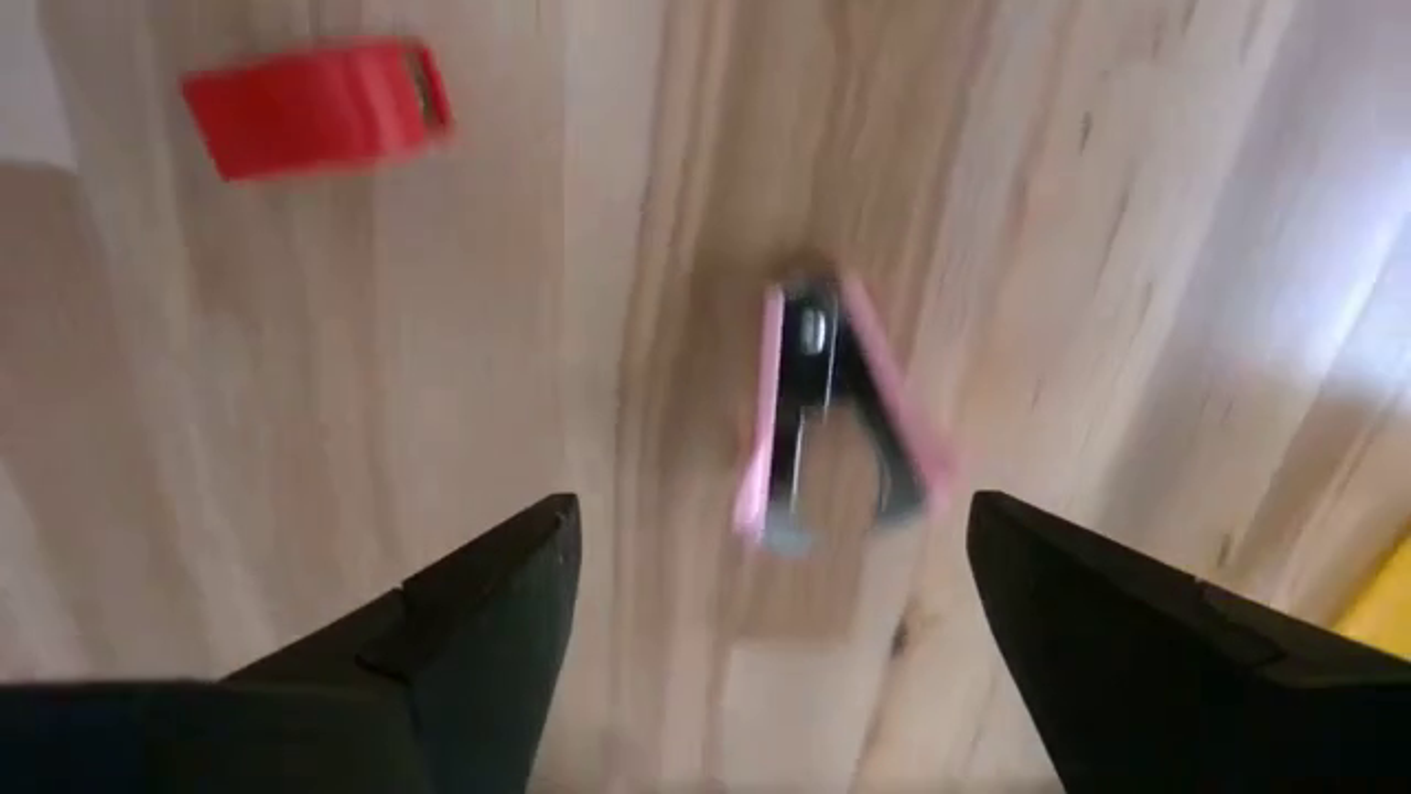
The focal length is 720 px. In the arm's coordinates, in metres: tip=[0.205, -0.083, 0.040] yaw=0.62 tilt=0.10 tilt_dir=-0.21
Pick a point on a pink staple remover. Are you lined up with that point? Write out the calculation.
Pink staple remover: at (825, 356)
Where the gripper would land: (749, 375)
Gap right in the picture ≈ 0.015 m
Gap up in the picture ≈ 0.006 m
Picture right, in the arm's axes = (cos(yaw), sin(yaw)) = (cos(0.62), sin(0.62)) = (0.814, 0.581)
Picture up, in the arm's axes = (-sin(yaw), cos(yaw)) = (-0.581, 0.814)
Move = gap right × picture right + gap up × picture up = 0.015 × (0.814, 0.581) + 0.006 × (-0.581, 0.814) = (0.009, 0.014) m
New position = tip + move = (0.205, -0.083) + (0.009, 0.014) = (0.214, -0.069) m
Length of the move = √(0.009² + 0.014²) = 0.017 m
Lined up (within 0.02 m)? 0.017 < 0.02, so yes
